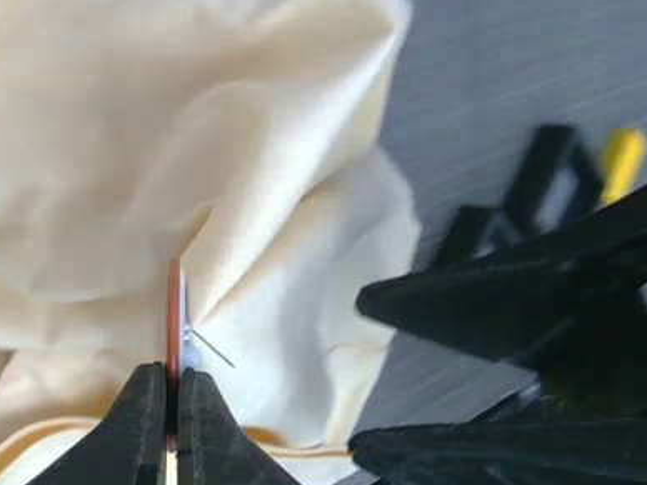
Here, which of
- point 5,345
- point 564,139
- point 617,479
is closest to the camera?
point 617,479

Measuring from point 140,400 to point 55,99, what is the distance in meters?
0.153

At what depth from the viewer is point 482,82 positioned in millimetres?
446

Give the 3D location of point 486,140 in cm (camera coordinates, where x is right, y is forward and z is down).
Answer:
(9.2, 45.7, -5.9)

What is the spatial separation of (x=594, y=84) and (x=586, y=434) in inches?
15.00

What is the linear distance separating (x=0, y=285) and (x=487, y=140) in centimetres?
31.5

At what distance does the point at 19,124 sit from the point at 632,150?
0.455m

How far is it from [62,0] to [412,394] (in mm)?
309

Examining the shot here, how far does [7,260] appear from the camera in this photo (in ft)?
0.736

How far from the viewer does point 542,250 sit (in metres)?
0.252

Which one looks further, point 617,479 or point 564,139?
point 564,139

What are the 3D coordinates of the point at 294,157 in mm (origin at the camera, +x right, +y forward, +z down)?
(-10, 221, -25)

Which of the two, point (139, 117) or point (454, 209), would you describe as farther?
point (454, 209)

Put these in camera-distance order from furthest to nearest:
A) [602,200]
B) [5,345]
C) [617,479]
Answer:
[602,200] > [5,345] > [617,479]

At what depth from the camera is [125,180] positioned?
0.238 meters

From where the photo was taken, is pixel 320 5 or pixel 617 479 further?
pixel 320 5

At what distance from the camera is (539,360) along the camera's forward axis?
0.919ft

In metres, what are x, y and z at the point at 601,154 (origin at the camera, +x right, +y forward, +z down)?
(0.189, 0.554, -0.060)

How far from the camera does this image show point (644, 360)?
247mm

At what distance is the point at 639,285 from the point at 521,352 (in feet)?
0.148

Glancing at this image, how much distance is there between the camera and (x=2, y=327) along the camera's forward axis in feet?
0.756

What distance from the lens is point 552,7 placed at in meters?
0.483

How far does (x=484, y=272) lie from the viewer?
252mm
